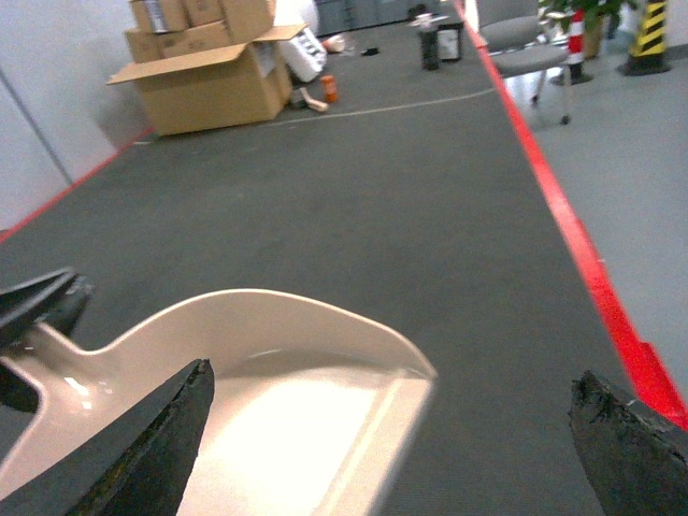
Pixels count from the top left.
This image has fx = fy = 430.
distance from camera to pixel (325, 361), in cm?
Answer:
~26.7 cm
Give the depth of pixel (657, 481) relative to the camera. Report lengths in cm.
Answer:
~7.4 cm
Please determine how far apart pixel (430, 317) and pixel (657, 481) are. Report lengths in cm.
Answer:
~51.9 cm
Where along the depth axis is pixel (430, 317), counting from the camera, in cm?
Answer:
~58.9 cm
So how far away from us is pixel (350, 339) in this picture, in cm?
Answer:
~25.9 cm
What's the camera depth reading for pixel (591, 474), in cm?
Answer:
~9.3 cm
Distance from pixel (350, 339) to pixel (325, 361), in cm?
Answer:
~2.4 cm
Please report the distance between the lens and pixel (504, 298). Report lengths in cm.
Answer:
~59.4 cm
